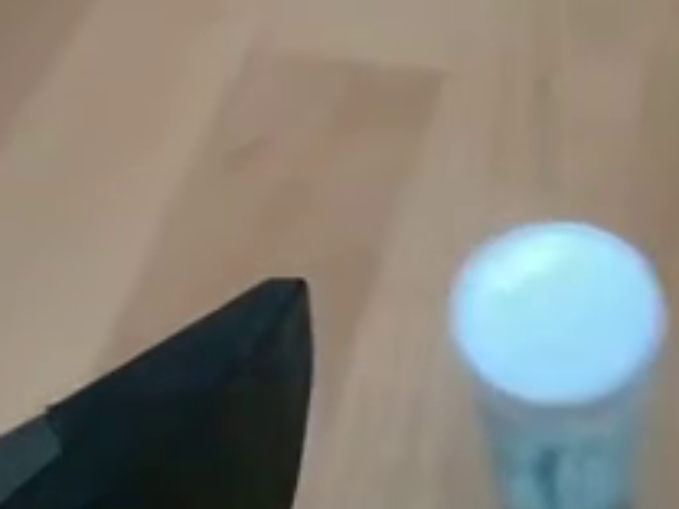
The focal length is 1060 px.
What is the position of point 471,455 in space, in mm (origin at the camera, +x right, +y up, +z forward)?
(23, -34, 186)

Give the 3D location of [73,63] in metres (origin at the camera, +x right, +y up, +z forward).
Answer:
(-0.062, 0.046, 0.259)

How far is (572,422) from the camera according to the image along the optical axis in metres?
0.129

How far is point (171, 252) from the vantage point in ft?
0.729

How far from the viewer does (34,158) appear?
244mm

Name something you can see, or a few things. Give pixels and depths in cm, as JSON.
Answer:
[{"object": "pale blue bottle", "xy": [559, 383], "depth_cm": 12.5}]

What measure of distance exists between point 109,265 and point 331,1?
83 millimetres

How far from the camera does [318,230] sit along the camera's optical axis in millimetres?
218

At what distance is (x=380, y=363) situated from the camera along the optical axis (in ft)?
0.653

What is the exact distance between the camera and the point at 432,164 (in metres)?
0.222

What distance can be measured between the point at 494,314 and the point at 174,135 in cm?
12.7

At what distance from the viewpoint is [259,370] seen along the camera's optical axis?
0.301 feet

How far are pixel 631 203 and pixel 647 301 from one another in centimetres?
8.3

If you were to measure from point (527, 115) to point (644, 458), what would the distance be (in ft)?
0.263

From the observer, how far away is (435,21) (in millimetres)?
245
